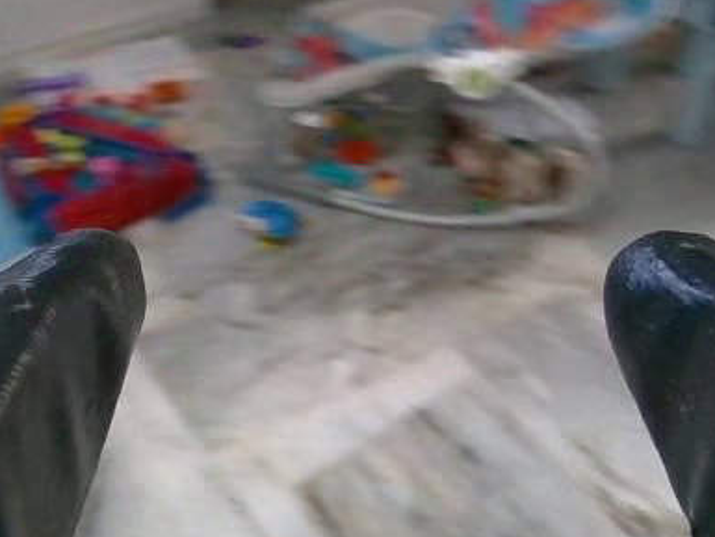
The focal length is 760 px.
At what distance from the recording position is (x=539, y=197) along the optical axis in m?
1.271

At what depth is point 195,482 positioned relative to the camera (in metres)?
0.912

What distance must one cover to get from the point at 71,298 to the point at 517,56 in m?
1.077

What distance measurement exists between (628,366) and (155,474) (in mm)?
894

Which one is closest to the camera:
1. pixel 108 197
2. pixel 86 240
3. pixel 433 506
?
pixel 86 240

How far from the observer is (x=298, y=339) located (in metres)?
1.071

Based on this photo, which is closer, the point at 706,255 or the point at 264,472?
the point at 706,255

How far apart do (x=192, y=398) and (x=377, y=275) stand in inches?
13.59

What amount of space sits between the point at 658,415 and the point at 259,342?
0.988 metres

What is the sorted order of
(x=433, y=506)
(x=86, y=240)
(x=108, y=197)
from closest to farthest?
(x=86, y=240) → (x=433, y=506) → (x=108, y=197)

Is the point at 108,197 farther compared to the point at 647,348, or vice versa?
the point at 108,197

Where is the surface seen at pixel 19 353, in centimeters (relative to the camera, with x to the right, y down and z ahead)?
(-3.0, 0.8, 6.7)

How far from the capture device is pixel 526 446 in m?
0.962

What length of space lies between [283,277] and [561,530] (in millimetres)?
528

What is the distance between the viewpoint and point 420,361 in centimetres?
105.2

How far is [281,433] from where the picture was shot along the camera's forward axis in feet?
3.149

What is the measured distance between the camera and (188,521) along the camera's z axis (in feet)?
2.890

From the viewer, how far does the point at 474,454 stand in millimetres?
949

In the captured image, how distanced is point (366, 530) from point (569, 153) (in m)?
0.686

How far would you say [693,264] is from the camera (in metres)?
0.090

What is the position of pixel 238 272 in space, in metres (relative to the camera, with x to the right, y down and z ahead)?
(-0.185, 0.005, 1.167)

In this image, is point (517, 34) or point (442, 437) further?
point (517, 34)

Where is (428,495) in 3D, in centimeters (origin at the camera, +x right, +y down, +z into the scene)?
(8.2, 26.6, 90.9)
